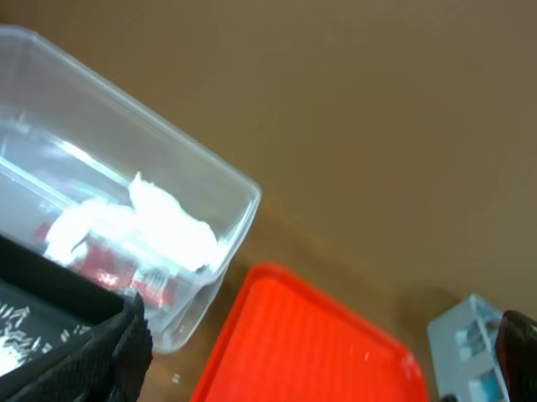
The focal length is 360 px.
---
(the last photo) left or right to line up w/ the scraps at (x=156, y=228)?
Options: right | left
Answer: left
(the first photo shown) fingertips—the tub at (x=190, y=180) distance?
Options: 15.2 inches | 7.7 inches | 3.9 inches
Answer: 15.2 inches
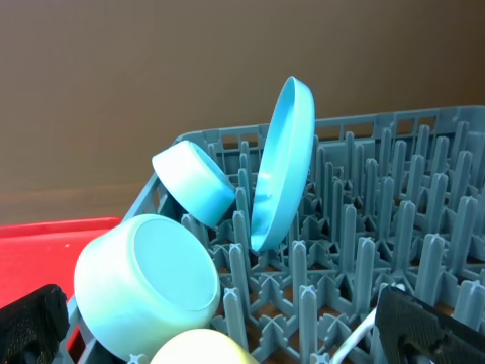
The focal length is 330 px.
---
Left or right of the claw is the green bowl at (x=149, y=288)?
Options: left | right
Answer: left
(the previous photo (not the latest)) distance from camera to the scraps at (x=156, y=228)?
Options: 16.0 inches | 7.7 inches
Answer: 16.0 inches
